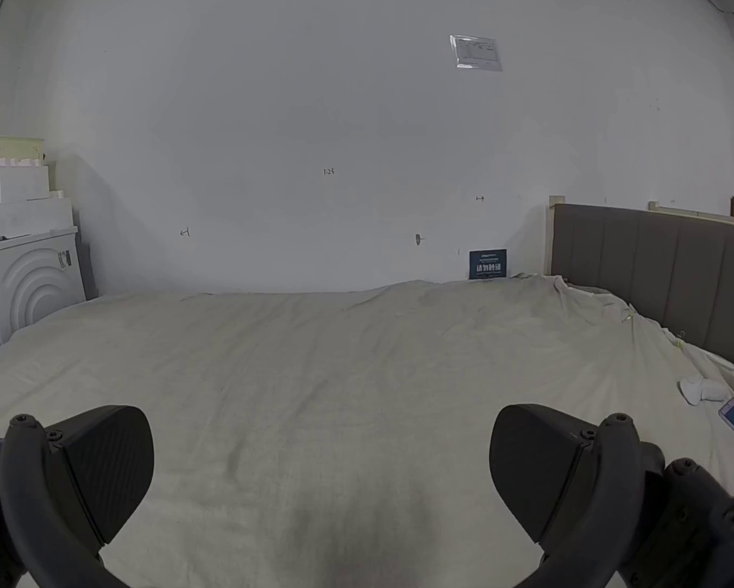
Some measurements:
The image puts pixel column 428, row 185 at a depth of 1.149m.
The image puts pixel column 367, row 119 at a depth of 1.056m.
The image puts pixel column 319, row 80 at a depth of 0.993m.
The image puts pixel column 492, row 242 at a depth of 1.231m.
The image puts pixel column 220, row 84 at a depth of 0.957m.
